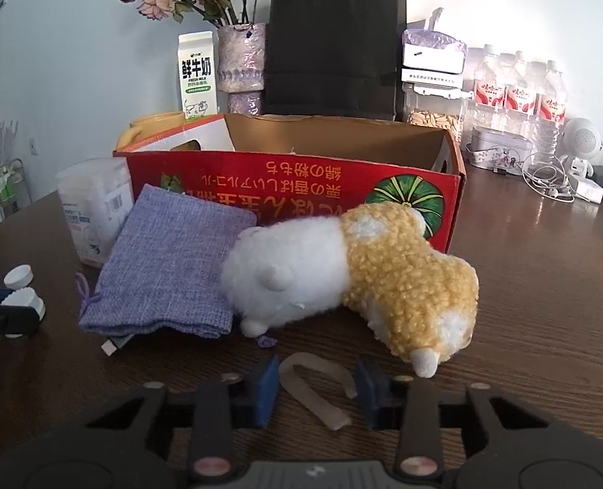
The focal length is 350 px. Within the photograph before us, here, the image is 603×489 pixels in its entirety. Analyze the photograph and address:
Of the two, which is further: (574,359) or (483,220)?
(483,220)

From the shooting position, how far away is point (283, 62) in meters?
0.61

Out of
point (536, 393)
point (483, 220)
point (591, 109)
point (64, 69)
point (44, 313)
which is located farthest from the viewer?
point (64, 69)

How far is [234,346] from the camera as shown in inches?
7.31

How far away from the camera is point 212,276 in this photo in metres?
0.20

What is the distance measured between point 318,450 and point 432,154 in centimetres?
40.0

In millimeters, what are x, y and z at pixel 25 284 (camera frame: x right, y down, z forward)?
(-241, 27, 236)

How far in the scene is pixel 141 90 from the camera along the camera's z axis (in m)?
0.91

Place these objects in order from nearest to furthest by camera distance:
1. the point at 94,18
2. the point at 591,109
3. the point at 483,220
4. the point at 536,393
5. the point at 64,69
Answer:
the point at 536,393 → the point at 483,220 → the point at 591,109 → the point at 94,18 → the point at 64,69

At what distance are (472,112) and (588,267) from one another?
401 millimetres

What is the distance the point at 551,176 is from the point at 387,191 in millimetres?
434

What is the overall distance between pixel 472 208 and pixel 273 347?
293mm

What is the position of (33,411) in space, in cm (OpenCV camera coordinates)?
(-14.9, 8.6, 13.5)

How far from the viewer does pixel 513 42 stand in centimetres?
50.4

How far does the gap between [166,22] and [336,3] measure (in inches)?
20.75

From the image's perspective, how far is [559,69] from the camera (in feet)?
1.52

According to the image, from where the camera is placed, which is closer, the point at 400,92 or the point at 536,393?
the point at 536,393

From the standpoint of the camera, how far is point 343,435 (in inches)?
5.35

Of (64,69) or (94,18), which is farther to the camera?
(64,69)

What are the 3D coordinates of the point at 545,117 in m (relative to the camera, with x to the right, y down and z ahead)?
(0.440, -0.248, 0.504)

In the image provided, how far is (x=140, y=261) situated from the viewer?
0.692 ft

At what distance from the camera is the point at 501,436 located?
56 millimetres

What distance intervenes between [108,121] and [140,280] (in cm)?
109.8
